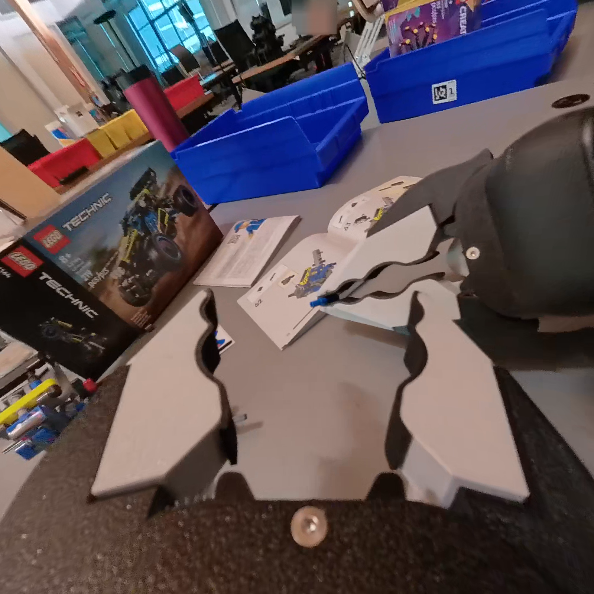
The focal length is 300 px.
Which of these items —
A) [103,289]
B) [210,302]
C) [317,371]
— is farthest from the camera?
[103,289]

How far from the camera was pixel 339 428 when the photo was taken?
0.186 m

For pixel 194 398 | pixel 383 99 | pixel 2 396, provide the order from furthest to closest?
pixel 383 99 > pixel 2 396 > pixel 194 398

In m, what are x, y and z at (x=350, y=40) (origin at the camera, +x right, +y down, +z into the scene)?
(0.584, -2.702, 3.398)

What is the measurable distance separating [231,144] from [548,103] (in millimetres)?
420

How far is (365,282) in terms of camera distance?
0.911 ft

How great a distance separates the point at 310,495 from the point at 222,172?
0.500 meters

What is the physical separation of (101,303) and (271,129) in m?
0.301

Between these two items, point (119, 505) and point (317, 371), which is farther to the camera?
point (317, 371)

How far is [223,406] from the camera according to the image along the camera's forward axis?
75mm

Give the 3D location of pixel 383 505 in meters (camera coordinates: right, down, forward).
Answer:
(0.015, 0.037, 0.049)

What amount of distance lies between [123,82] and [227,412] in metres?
0.655

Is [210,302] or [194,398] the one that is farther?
[210,302]

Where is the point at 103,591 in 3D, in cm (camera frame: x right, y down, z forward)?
(-2.8, 4.2, 4.1)

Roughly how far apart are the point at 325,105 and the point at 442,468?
63.2cm

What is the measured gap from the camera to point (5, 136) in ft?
16.855

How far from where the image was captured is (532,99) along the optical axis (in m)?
0.401

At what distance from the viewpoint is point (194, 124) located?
2.096 m

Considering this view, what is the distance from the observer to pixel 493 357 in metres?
0.179

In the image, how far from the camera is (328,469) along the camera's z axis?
0.170m

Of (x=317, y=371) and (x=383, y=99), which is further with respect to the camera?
(x=383, y=99)

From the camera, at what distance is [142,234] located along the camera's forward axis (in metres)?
0.362

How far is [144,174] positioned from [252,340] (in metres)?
0.241
